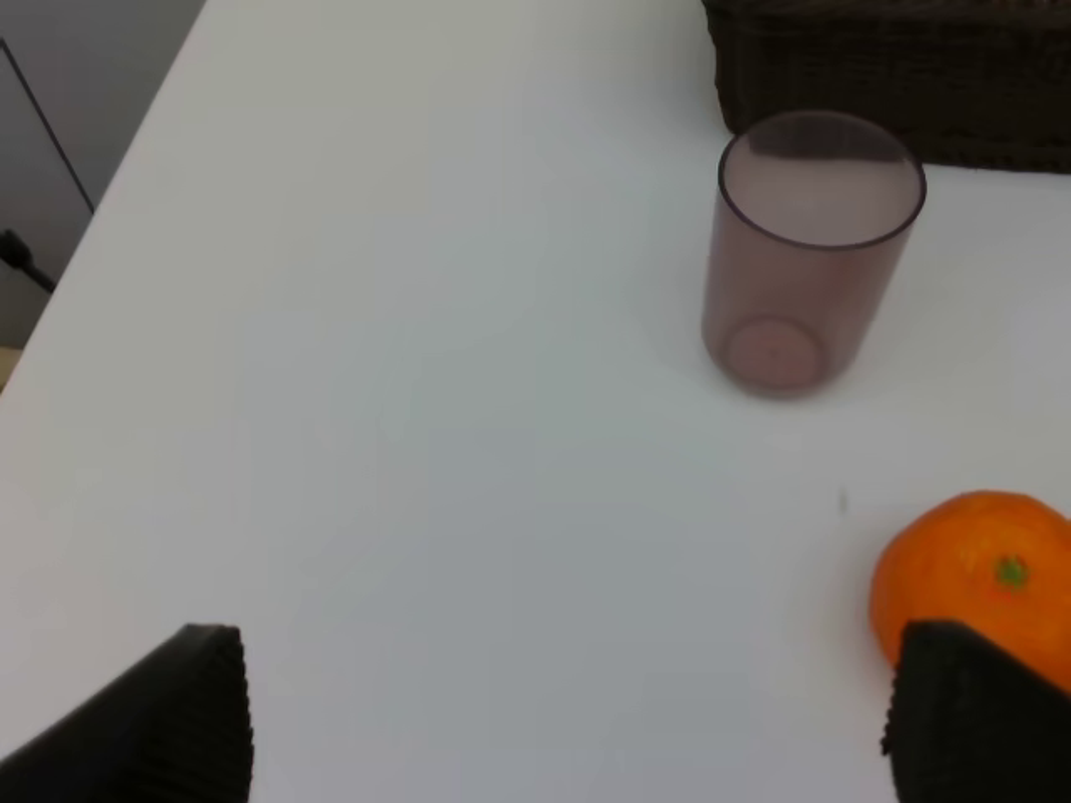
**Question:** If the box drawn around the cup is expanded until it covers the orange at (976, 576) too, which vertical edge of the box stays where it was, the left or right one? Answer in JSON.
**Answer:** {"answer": "left"}

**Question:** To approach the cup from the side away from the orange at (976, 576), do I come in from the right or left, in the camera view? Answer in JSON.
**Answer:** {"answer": "left"}

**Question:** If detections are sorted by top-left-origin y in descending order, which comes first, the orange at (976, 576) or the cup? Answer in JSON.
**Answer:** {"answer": "the orange"}

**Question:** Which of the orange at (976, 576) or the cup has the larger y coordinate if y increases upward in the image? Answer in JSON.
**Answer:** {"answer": "the cup"}

